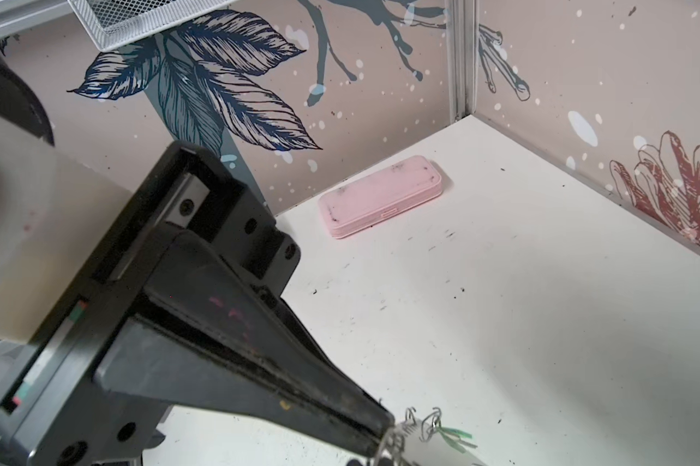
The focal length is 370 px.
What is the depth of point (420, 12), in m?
0.652
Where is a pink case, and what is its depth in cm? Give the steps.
Location: (394, 189)
Opposite edges: (323, 220), (437, 171)
Size in pixels = √((437 − 323)² + (220 − 171)²) = 124 px
Actual size ≈ 20.5 cm
Distance from the camera = focal length × actual size ÷ size in pixels = 370 × 20.5 ÷ 124 = 61.2 cm
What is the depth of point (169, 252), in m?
0.110
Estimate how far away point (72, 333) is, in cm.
10.5
